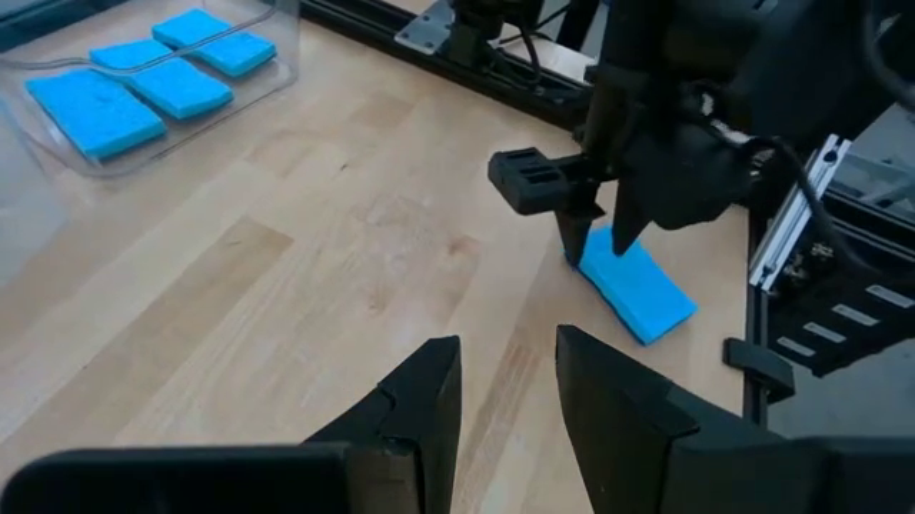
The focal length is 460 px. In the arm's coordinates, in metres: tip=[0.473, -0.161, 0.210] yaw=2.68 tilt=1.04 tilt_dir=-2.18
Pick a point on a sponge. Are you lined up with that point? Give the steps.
Sponge: at (639, 290)
Spot straight below the gripper: (391, 510)
Offset right in the image ~ 0.186 m
Offset up in the image ~ 0.165 m
Image right, in the arm's axes = (cos(yaw), sin(yaw)) = (cos(2.68), sin(2.68)) = (-0.895, 0.445)
Image up, in the arm's axes = (-sin(yaw), cos(yaw)) = (-0.445, -0.895)
Move = offset right * image right + offset up * image up = 0.186 * (-0.895, 0.445) + 0.165 * (-0.445, -0.895) = (-0.240, -0.065) m
Goal = tip + move = (0.473, -0.161) + (-0.240, -0.065) = (0.233, -0.226) m
Length of the move = sqrt((-0.240)**2 + (-0.065)**2) = 0.249 m
Lined up (within 0.02 m)? 0.249 >= 0.02, so no
